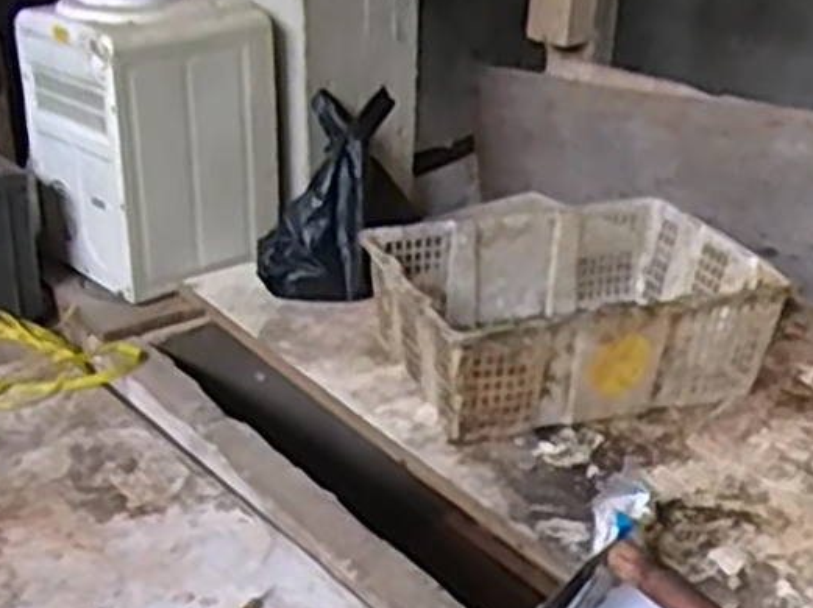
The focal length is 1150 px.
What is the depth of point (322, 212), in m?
1.73
